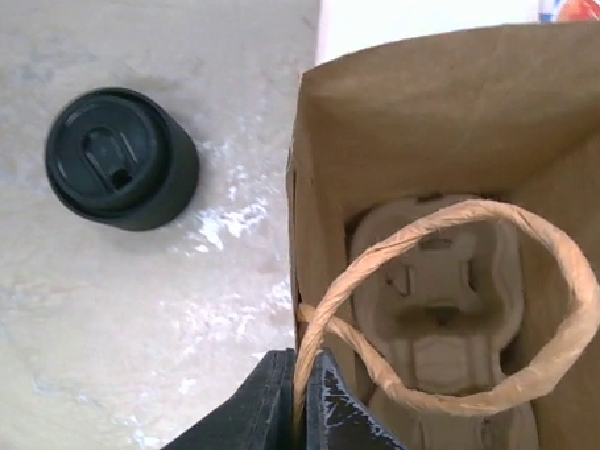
Question: Any idea how wide the small black lid seen at column 107, row 140 is? Use mm.
Answer: The width across the small black lid seen at column 107, row 140 works out to 80 mm.

Question: Checking: how far is the small black lid seen at column 107, row 140 from my camera right now? Use mm.
Answer: The small black lid seen at column 107, row 140 has a depth from the camera of 357 mm.

